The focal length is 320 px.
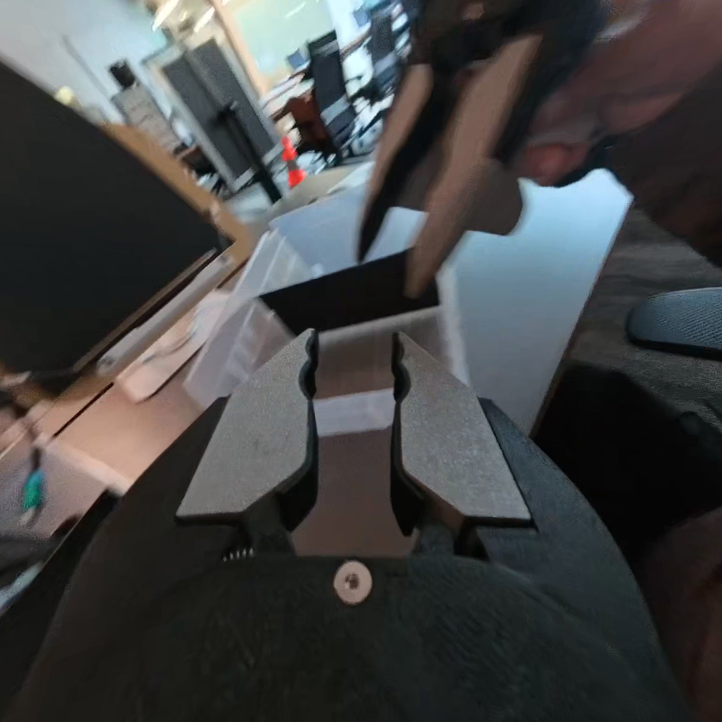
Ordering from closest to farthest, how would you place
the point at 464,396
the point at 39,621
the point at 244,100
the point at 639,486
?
1. the point at 464,396
2. the point at 39,621
3. the point at 639,486
4. the point at 244,100

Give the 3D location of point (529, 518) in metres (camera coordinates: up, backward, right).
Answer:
(-0.031, -0.063, 0.033)

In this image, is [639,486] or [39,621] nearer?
[39,621]

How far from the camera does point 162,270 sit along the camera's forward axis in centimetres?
40.0

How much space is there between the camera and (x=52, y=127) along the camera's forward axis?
15.16 inches

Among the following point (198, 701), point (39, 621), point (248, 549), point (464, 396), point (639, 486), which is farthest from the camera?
point (639, 486)

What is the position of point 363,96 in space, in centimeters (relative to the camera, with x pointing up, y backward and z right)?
(268.9, -322.7, 3.2)

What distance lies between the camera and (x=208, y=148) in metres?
0.83

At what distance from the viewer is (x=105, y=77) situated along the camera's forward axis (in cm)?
488.1

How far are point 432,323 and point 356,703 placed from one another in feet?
1.03

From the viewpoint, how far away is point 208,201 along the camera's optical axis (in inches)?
17.70

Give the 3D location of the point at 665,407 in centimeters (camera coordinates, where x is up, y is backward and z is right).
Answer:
(-4.6, -32.3, 30.8)

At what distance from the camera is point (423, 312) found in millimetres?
349

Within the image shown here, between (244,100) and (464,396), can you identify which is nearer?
(464,396)

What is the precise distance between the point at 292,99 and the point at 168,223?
268.8cm

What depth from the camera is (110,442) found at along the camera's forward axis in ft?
1.36

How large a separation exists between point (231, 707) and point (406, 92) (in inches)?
8.90

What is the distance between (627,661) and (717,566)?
246mm

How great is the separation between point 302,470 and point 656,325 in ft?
1.31

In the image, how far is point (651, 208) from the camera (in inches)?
8.52

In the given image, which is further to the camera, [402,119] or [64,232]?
[64,232]

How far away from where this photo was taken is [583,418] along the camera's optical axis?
1.093 feet

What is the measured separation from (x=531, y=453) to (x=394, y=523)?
17.3 cm
